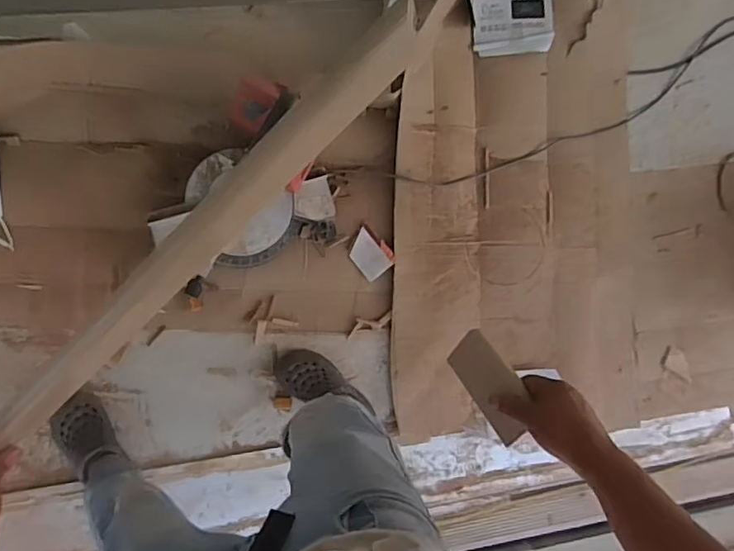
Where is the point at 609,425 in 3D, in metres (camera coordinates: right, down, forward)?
(0.627, 0.391, 1.527)

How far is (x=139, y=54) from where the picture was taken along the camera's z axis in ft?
3.862

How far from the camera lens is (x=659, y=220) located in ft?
5.108

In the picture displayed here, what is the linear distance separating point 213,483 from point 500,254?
0.914 meters

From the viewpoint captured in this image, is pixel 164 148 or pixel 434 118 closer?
pixel 164 148

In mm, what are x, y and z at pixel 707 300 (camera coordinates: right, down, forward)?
(880, 65, 1551)

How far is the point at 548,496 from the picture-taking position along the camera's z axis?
146.8 centimetres

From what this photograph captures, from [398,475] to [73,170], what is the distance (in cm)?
101.9

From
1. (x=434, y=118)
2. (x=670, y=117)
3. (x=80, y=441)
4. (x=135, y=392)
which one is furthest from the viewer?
(x=670, y=117)

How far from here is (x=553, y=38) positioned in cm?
144.5

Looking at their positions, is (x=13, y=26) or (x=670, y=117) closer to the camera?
(x=13, y=26)

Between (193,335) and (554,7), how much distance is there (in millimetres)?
1197

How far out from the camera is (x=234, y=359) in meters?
1.332

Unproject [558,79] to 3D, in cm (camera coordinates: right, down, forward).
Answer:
(47.6, -49.4, 146.8)

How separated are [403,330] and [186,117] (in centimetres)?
72.7

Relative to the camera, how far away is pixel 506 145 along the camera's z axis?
1461 millimetres

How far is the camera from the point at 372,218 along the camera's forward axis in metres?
1.387

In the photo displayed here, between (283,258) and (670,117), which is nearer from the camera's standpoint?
(283,258)

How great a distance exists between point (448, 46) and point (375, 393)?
2.861 feet

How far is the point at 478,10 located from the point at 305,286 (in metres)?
0.800

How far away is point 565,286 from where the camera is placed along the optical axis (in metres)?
1.513

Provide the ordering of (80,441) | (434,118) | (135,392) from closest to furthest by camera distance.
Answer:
(80,441)
(135,392)
(434,118)

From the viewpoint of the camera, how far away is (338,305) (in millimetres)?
1390
